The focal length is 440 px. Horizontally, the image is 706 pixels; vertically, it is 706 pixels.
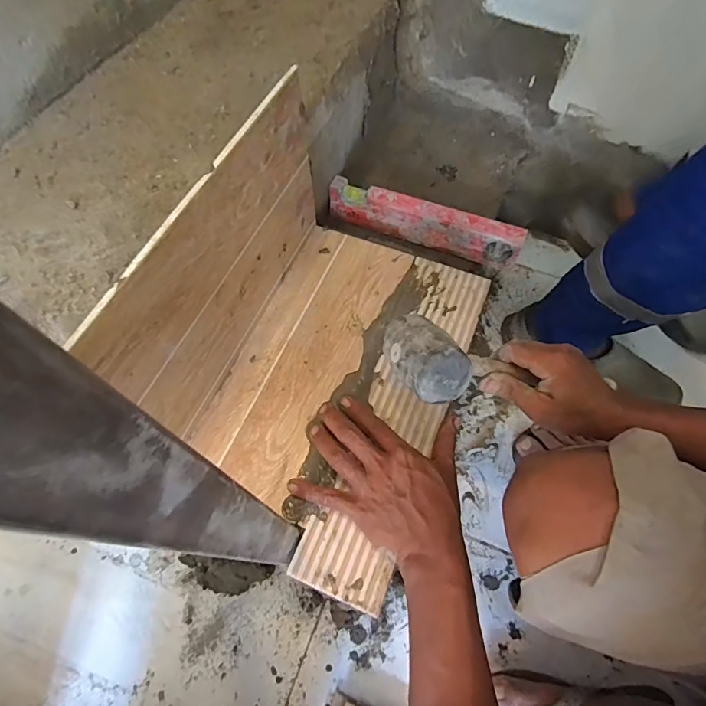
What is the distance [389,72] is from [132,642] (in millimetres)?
902

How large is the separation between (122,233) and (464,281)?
384mm

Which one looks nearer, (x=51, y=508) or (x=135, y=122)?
(x=51, y=508)

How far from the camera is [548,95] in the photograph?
66.0 centimetres

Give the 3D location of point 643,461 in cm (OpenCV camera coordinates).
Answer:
(19.7, 7.3, 29.9)

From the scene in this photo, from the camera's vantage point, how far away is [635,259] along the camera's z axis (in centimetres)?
44.7

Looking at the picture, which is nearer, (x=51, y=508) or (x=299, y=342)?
(x=51, y=508)

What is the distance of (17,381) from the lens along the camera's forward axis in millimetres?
75

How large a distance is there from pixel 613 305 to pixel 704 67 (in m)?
0.35

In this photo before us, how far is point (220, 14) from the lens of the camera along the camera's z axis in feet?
1.92

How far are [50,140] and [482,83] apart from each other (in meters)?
0.60

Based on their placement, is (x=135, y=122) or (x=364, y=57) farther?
(x=364, y=57)

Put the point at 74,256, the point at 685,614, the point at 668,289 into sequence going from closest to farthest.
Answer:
1. the point at 685,614
2. the point at 74,256
3. the point at 668,289

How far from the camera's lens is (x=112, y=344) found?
311mm

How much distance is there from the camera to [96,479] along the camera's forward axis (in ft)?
0.34

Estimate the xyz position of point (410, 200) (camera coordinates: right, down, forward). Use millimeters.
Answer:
(81, -218, 624)

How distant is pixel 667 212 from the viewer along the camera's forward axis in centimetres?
40.0

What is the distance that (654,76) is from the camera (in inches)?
23.32

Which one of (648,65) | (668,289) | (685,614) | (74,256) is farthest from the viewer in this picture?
(648,65)

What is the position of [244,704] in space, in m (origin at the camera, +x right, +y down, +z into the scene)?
(-0.133, 0.431, 0.551)

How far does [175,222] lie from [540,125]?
627 millimetres

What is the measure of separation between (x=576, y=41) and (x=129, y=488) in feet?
2.47

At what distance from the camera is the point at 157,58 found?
0.53 m
